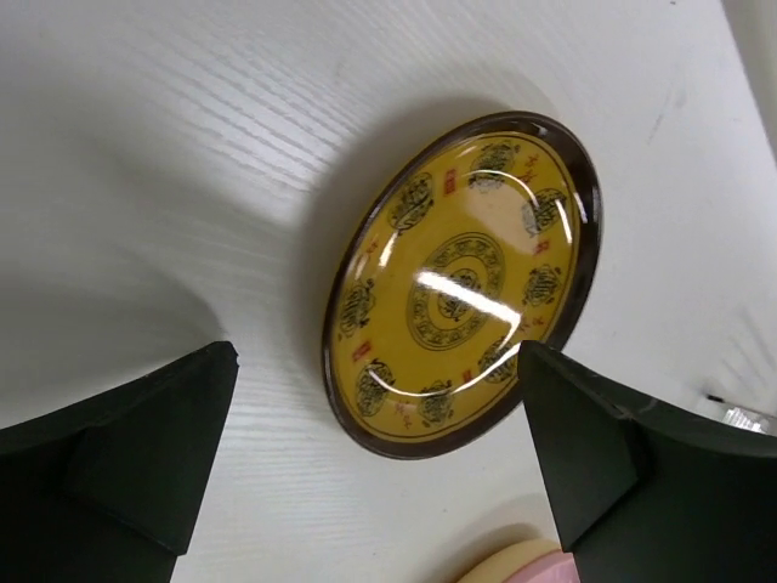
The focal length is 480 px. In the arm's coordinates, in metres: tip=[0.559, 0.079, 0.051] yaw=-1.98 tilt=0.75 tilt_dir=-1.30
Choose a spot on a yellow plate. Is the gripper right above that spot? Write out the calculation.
Yellow plate: at (470, 260)
Spot straight below the gripper: (341, 325)
Gap right in the picture ≈ 0.065 m
Gap up in the picture ≈ 0.008 m
Picture right, in the arm's axes = (cos(yaw), sin(yaw)) = (cos(-1.98), sin(-1.98)) = (-0.398, -0.917)
Picture up, in the arm's axes = (-sin(yaw), cos(yaw)) = (0.917, -0.398)
Move = gap right · picture right + gap up · picture up = 0.065 · (-0.398, -0.917) + 0.008 · (0.917, -0.398) = (-0.019, -0.063) m
Goal = tip + move = (0.559, 0.079) + (-0.019, -0.063) = (0.540, 0.016) m
Length of the move = √((-0.019)² + (-0.063)²) = 0.066 m
Lined up (within 0.02 m)? 0.066 ≥ 0.02, so no
